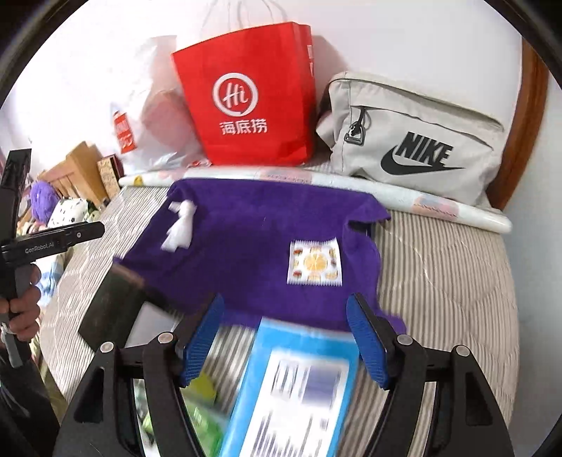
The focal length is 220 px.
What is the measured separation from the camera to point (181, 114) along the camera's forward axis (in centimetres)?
36.6

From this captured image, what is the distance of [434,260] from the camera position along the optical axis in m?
0.253

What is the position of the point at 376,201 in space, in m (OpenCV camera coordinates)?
(0.125, -0.052, 0.277)

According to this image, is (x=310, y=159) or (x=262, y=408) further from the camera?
(x=310, y=159)

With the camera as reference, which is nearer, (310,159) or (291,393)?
(291,393)

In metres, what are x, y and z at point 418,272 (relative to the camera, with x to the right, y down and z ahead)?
(0.177, 0.045, 0.247)

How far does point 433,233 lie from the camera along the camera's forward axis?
0.280 m

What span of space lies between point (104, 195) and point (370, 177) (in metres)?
1.057

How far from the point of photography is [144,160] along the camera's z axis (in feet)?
1.252

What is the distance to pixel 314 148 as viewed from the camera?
395mm

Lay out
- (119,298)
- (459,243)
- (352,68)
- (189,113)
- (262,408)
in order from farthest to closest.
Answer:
1. (189,113)
2. (352,68)
3. (459,243)
4. (119,298)
5. (262,408)

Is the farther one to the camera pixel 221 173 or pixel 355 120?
pixel 221 173

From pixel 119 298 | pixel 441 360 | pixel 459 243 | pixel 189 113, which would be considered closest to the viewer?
pixel 441 360

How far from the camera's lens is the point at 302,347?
0.158 meters

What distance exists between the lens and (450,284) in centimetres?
22.7

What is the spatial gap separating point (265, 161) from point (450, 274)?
1.225 ft

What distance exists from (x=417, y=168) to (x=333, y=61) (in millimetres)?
260

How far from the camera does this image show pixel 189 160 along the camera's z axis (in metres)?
0.422

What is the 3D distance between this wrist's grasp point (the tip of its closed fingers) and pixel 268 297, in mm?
119

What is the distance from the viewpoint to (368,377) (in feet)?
0.592

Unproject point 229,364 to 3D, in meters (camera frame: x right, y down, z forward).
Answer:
(-0.062, 0.138, 0.205)

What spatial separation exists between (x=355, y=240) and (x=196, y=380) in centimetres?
23.6

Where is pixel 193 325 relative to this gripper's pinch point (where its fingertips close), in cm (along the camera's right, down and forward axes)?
(-4.0, 0.0, -4.9)

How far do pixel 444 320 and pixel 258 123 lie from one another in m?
0.412

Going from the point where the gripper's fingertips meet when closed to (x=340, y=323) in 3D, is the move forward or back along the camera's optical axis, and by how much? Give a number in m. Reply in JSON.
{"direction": "forward", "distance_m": 0.080}

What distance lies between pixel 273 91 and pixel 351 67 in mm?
176

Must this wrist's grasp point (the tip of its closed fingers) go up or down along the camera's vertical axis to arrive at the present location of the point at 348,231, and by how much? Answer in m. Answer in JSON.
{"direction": "up", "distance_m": 0.045}
